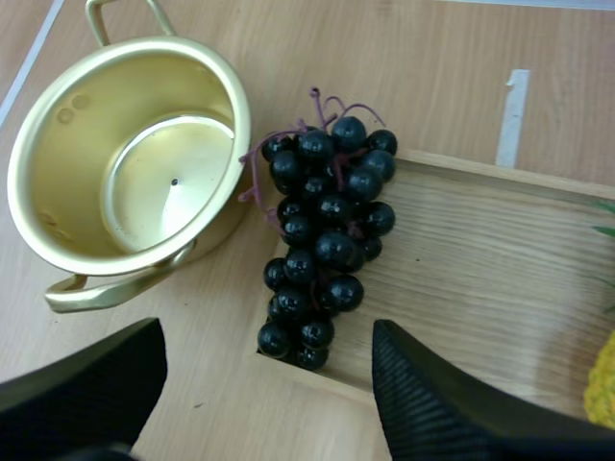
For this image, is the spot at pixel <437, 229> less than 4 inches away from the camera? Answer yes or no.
no
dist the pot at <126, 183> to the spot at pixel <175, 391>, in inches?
approx. 6.7 inches
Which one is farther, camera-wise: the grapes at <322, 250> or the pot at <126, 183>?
the pot
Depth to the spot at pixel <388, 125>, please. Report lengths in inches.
approx. 11.1 inches
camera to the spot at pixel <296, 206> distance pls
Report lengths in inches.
approx. 8.7 inches
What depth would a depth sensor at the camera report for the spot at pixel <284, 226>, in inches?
approx. 8.4 inches
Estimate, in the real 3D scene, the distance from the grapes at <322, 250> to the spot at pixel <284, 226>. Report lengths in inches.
approx. 1.2 inches
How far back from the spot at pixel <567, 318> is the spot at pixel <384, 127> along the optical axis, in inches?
approx. 2.6 inches
